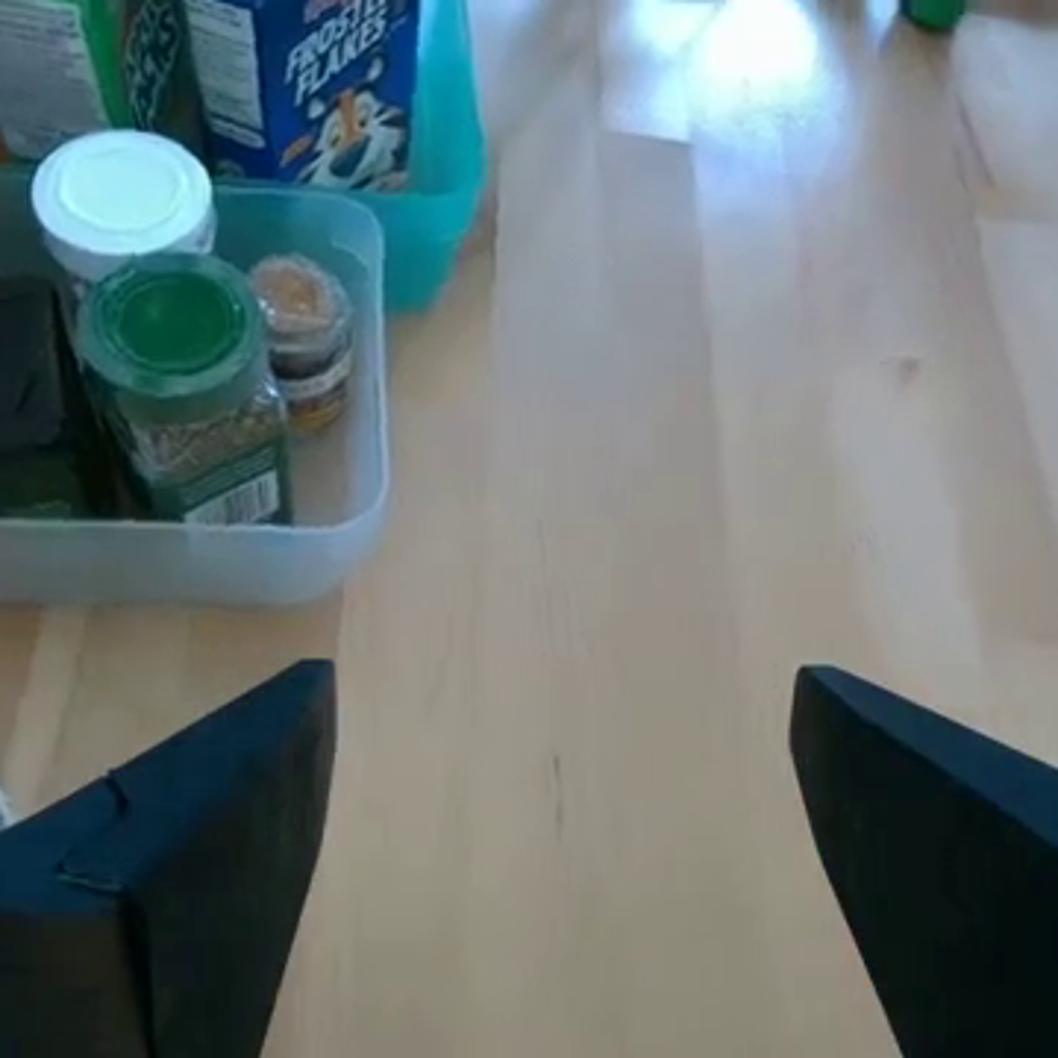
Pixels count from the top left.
7.4 centimeters of clearance, enough for the white cap?
Answer: yes
The green-lidded jar at [174, 339] width (centimeters)?
Answer: 4
Need to know how long the green-lidded jar at [174, 339] is before moving on. Give it in centimeters.
Answer: 7
Roughly how far is the white cap at [121, 186] from the green-lidded jar at [174, 339] in the actual scene (centimeters)?
Answer: 5
